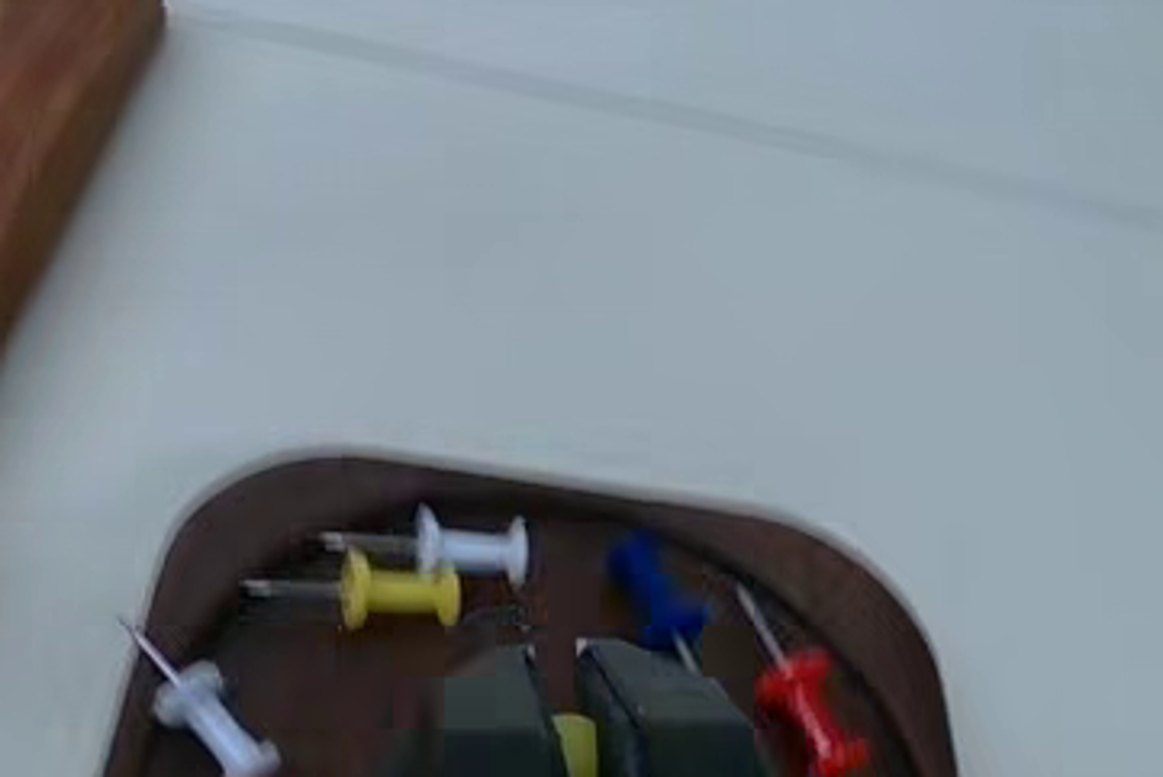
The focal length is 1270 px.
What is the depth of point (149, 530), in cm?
16.5
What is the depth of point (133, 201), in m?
0.202
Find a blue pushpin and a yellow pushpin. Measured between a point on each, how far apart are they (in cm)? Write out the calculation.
Blue pushpin: pixel (642, 575), depth ≈ 16.4 cm
Yellow pushpin: pixel (368, 591), depth ≈ 15.7 cm
Gap in the image plane ≈ 3.5 cm
Depth gap = 16.4 - 15.7 = 0.7 cm
Total distance = sqrt(gap in the image plane^2 + depth gap^2) = sqrt(3.5^2 + 0.7^2) = 3.6 cm
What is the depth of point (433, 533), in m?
0.163
